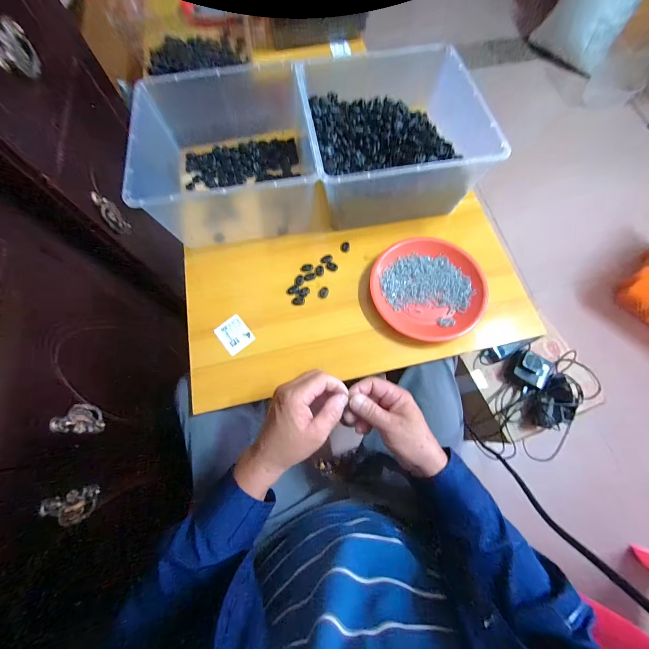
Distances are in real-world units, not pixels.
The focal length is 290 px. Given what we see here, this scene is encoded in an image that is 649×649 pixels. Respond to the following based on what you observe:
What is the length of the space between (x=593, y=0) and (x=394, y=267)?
6.406 feet

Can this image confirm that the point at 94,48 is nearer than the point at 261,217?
No

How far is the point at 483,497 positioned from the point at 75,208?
27.37 inches

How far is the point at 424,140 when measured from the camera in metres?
0.574

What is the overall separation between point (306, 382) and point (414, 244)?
0.343m

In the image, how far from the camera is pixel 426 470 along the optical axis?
0.325m

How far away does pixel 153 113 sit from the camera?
0.548 meters

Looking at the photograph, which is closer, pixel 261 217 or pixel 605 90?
pixel 261 217

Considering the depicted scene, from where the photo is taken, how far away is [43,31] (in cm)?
43.5

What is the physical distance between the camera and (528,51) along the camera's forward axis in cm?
162.7

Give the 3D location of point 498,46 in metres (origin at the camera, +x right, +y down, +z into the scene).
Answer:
(0.976, -1.561, 1.603)

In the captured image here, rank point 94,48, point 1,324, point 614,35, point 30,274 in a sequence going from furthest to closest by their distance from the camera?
1. point 614,35
2. point 94,48
3. point 30,274
4. point 1,324

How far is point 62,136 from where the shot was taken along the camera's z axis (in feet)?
1.419

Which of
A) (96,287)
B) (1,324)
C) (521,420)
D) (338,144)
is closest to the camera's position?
(1,324)

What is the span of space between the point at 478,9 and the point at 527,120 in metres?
0.642

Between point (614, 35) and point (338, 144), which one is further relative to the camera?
point (614, 35)

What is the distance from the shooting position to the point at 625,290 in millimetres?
1013

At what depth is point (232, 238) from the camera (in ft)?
1.836

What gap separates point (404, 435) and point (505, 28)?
7.687ft

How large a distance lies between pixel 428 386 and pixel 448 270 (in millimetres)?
210

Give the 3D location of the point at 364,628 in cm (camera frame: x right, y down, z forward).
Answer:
(3.3, 25.2, 23.7)

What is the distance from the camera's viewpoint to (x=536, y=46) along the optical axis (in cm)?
157.2

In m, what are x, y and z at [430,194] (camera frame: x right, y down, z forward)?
(0.185, -0.228, 0.499)
